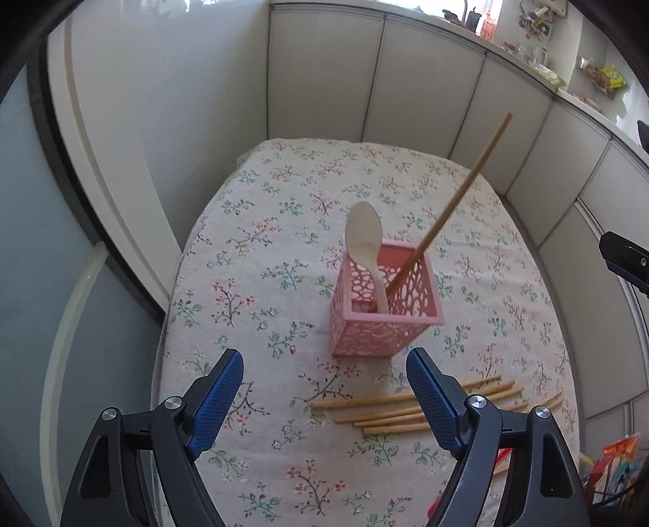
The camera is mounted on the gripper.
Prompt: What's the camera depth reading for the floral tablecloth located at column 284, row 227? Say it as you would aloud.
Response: fourteen inches

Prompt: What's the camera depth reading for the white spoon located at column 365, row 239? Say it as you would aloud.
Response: eight inches

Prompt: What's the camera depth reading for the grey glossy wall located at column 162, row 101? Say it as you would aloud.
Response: eleven inches

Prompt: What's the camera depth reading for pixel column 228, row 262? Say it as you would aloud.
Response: twelve inches

